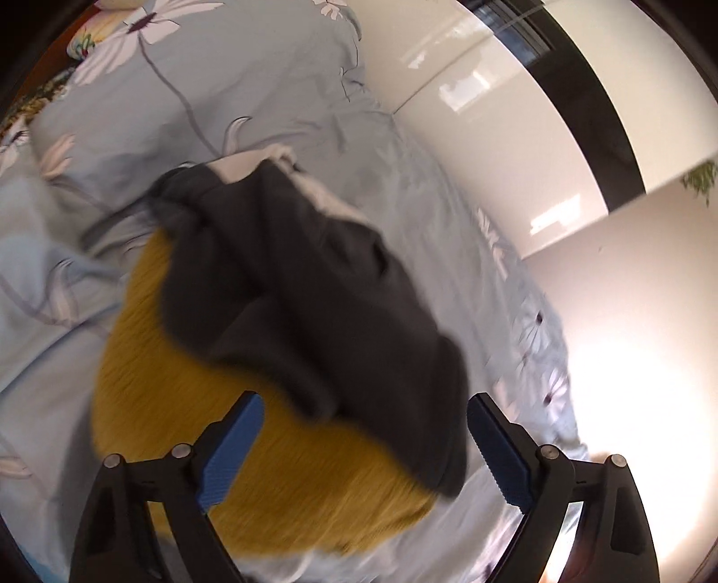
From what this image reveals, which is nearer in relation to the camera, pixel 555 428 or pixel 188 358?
pixel 188 358

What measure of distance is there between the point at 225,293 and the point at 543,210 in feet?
4.58

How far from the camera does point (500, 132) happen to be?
82.1 cm

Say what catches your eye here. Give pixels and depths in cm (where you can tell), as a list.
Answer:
- dark grey garment [305, 292]
- quilt [224, 90]
- mustard sweater [188, 395]: 14.4 cm
- white wall [516, 148]: 85.7 cm

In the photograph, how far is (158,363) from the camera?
0.14 metres

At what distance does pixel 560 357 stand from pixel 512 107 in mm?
958

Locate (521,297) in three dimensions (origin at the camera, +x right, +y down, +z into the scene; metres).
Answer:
(0.487, -0.043, 0.748)

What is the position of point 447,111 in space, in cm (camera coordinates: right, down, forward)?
(32.3, -76.3, 81.4)

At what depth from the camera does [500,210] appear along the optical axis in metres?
1.14

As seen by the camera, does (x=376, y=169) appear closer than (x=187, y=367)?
No

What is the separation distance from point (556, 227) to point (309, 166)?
4.373 feet

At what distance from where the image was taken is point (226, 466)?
0.234 feet

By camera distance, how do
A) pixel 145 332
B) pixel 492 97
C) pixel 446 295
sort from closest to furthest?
pixel 145 332, pixel 446 295, pixel 492 97

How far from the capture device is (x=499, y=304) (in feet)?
2.08

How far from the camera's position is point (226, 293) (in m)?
0.19

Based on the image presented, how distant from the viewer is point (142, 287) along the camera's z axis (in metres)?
0.16

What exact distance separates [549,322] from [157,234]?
3.648 feet

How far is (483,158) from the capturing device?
94.3 centimetres
